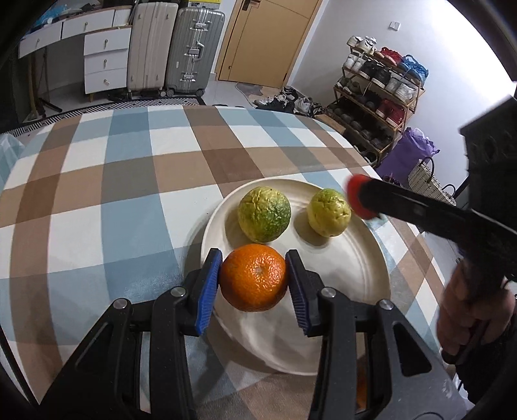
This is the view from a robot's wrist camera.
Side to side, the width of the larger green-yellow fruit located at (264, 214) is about 1.9 in.
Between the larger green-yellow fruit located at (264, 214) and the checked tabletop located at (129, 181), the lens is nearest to the larger green-yellow fruit.
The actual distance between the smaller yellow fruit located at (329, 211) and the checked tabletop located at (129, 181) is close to 8.4 in.
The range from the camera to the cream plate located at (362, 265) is 7.9 in.
